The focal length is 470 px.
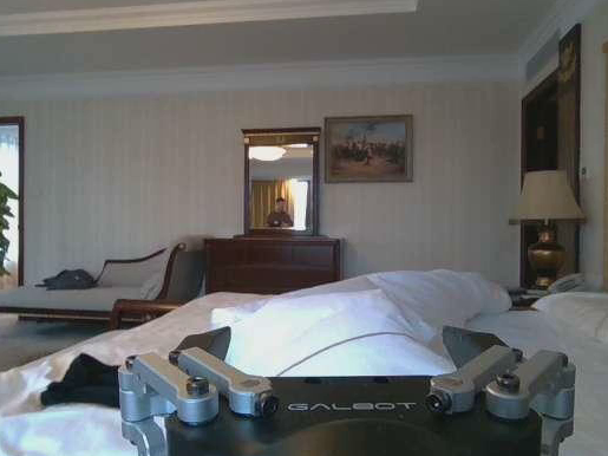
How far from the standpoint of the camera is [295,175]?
163.13 inches

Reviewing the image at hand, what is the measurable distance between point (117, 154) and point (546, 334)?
3934 mm

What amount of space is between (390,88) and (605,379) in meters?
3.276

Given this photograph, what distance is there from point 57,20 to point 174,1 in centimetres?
94.5

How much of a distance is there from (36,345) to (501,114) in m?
4.165

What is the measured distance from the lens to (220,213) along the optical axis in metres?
4.262

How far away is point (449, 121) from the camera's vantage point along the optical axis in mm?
3977

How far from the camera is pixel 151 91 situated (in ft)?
14.275

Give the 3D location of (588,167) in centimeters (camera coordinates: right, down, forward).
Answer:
(164.0, -35.1, 265.2)

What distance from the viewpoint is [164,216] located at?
433.5 cm

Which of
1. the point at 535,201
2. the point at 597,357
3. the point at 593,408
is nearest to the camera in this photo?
the point at 593,408

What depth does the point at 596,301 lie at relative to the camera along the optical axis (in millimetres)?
1839

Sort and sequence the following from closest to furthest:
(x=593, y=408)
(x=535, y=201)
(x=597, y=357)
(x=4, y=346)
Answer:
(x=593, y=408) < (x=597, y=357) < (x=535, y=201) < (x=4, y=346)

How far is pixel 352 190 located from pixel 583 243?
190.4cm

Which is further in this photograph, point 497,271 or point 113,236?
point 113,236

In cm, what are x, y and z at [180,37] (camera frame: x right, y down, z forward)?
(-94.7, -145.7, 357.2)

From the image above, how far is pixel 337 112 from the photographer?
4.111 metres

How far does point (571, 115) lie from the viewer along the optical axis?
2851 mm

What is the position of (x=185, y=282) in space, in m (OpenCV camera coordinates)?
(-0.961, 0.446, 3.813)

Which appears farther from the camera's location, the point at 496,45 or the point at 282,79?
the point at 282,79

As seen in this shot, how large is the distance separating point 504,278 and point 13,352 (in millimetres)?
3861

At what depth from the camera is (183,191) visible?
431.0cm

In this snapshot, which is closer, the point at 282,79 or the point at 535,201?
the point at 535,201
